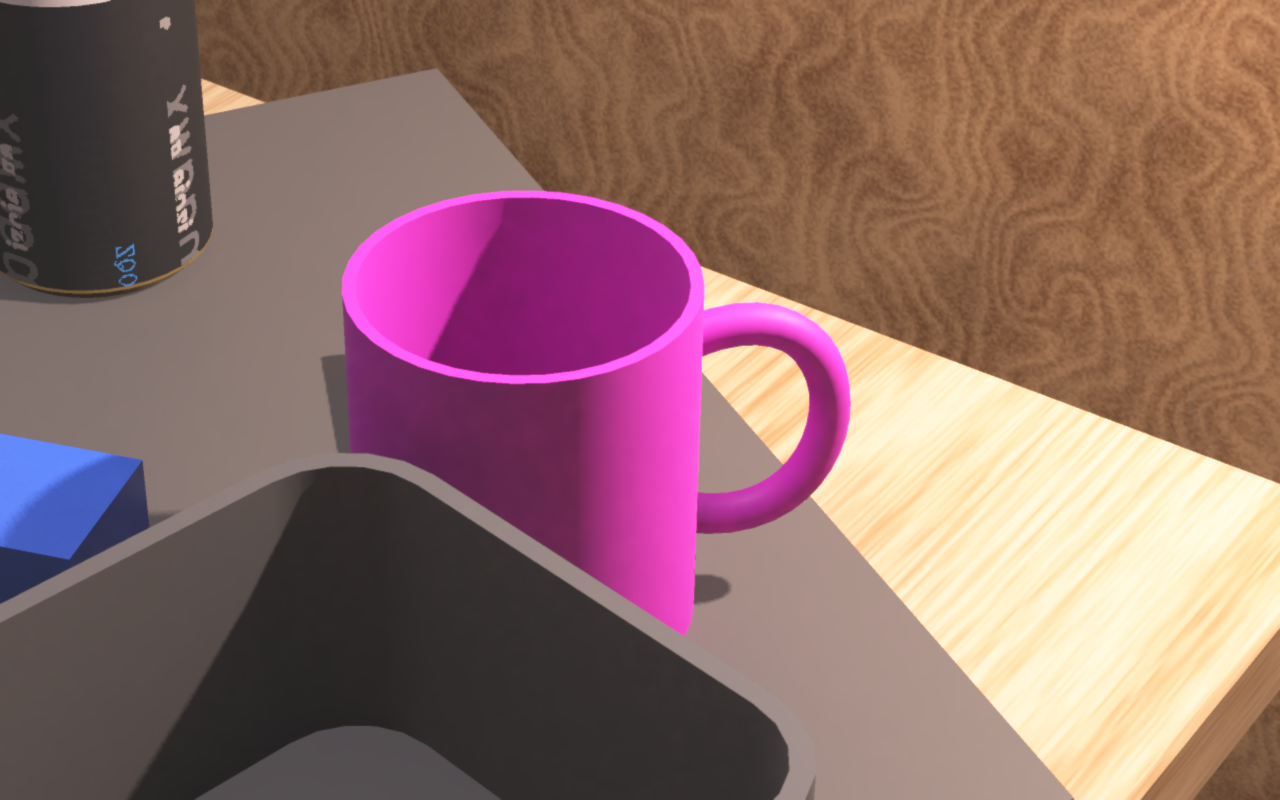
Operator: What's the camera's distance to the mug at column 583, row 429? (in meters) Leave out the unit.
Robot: 0.602
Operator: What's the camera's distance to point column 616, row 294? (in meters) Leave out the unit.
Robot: 0.665
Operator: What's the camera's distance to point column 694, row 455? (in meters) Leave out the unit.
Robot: 0.641
